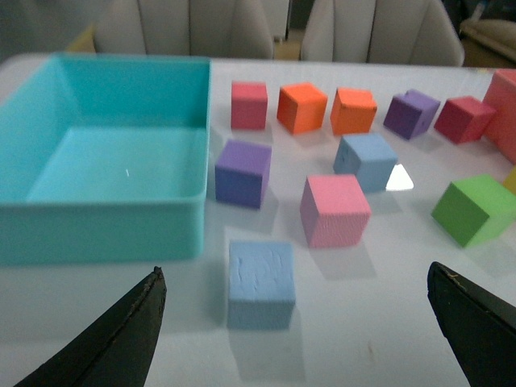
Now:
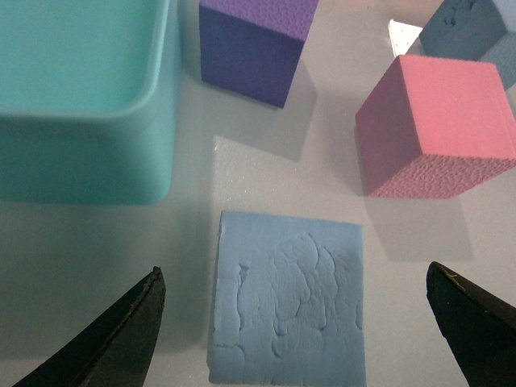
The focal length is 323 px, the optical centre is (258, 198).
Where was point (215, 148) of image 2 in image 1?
[225, 231]
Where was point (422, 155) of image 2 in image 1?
[320, 215]
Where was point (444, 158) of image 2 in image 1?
[331, 215]
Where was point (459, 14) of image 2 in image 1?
[344, 156]
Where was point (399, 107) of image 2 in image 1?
[311, 198]
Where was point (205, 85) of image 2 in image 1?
[218, 202]
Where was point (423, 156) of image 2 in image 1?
[320, 215]
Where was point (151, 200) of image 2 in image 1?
[194, 254]
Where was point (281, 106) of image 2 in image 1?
[259, 208]
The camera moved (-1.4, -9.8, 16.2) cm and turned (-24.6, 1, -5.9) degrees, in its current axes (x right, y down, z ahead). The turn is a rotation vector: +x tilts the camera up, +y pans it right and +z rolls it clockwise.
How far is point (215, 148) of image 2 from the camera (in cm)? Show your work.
Same point in image 1: (225, 231)
Lens distortion: small
Without the rotation = (225, 231) rotated by (24.6, -1, 5.9) degrees = (221, 84)
Disparity in y = 84 - 148 = -64 px
Pixels from centre = 84 - 198 = -114 px
Depth = (focal length * move down - pixels from centre * move ahead) / disparity = (323 * (-9.8) - (-114) * 16.2) / (-64) = (-3165.4 - (-1846.8)) / (-64) = -1318.6 / (-64) = 20.6 cm
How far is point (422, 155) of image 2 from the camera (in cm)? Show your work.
Same point in image 1: (320, 215)
Lens distortion: small
Without the rotation = (320, 215) rotated by (24.6, -1, 5.9) degrees = (324, 77)
Disparity in x = 324 - 422 = -98 px
Pixels from centre = 324 - 258 = 66 px
Depth = (focal length * move right - pixels from centre * move ahead) / disparity = (323 * (-1.4) - 66 * 16.2) / (-98) = (-452.2 - 1069.2) / (-98) = -1521.4 / (-98) = 15.5 cm
